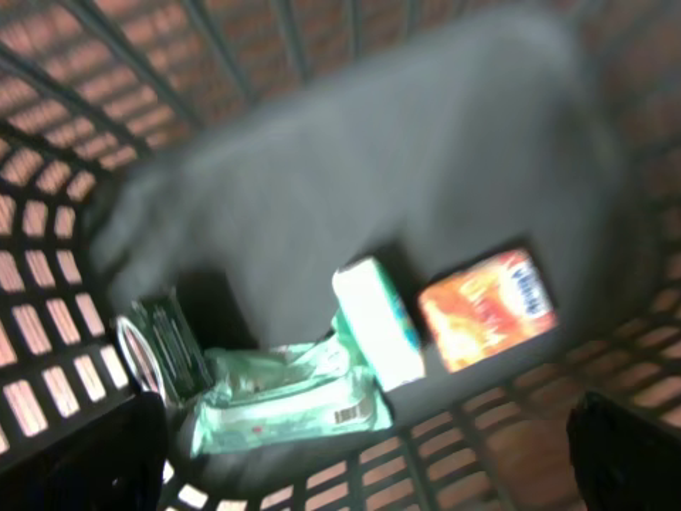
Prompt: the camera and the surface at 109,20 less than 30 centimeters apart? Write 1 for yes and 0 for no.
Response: 1

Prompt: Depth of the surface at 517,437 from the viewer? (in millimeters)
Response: 237 millimeters

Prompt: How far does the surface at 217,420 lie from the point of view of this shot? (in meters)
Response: 0.277 meters

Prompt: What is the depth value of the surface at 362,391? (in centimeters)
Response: 28.4 centimeters

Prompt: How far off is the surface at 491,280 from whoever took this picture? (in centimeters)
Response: 28.4 centimeters

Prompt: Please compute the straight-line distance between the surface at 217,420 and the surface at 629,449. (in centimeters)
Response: 24.9 centimeters

